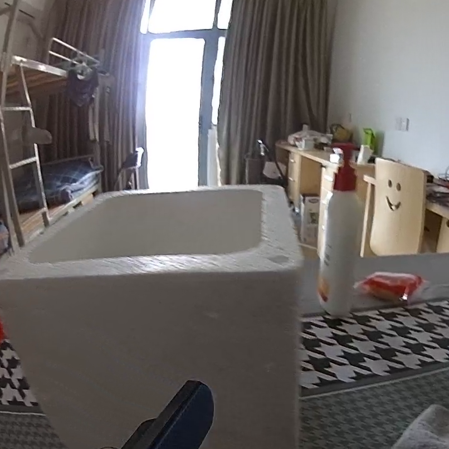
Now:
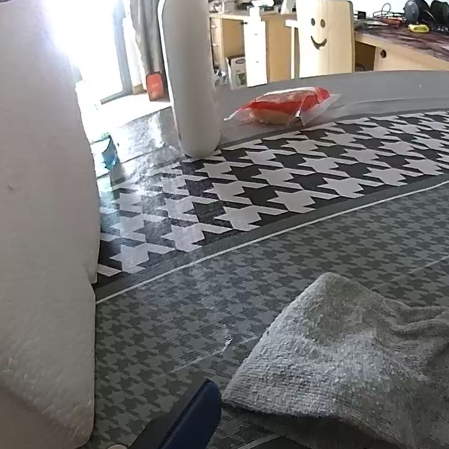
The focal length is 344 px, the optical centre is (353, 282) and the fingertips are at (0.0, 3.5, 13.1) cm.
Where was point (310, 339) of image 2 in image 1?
[433, 433]
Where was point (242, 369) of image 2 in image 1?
[398, 444]
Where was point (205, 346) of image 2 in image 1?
[367, 435]
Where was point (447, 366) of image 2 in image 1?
out of view
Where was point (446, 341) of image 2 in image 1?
out of view
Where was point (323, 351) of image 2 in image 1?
[440, 438]
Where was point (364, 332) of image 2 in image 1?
out of view
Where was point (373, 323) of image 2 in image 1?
out of view
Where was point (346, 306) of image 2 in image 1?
[445, 421]
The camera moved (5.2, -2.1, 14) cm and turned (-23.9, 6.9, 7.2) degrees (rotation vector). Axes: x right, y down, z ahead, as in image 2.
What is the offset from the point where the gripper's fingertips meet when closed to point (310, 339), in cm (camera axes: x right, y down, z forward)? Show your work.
Match in image 1: (433, 433)
Lens distortion: too large to triangulate
Estimated depth: about 12.4 cm
Right of the camera = (x - centre x) * depth / focal length = (310 - 353) * 12.4 / 344 = -1.6 cm
Down from the camera = (y - centre y) * depth / focal length = (339 - 282) * 12.4 / 344 = 2.1 cm
From the fingertips = (right, down, depth) - fingertips = (-1.6, 2.1, 12.4) - (0.0, 3.5, 13.1) = (-1.6, -1.4, -0.7) cm
Would closing now pinch that exact spot? maybe
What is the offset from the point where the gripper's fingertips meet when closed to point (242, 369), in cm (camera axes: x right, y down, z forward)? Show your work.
Match in image 1: (398, 444)
Lens distortion: too large to triangulate
Estimated depth: about 11.8 cm
Right of the camera: about -4.1 cm
Down from the camera: about 3.2 cm
From the fingertips = (right, down, depth) - fingertips = (-4.1, 3.2, 11.8) - (0.0, 3.5, 13.1) = (-4.1, -0.3, -1.3) cm
Would closing now pinch that exact spot? maybe
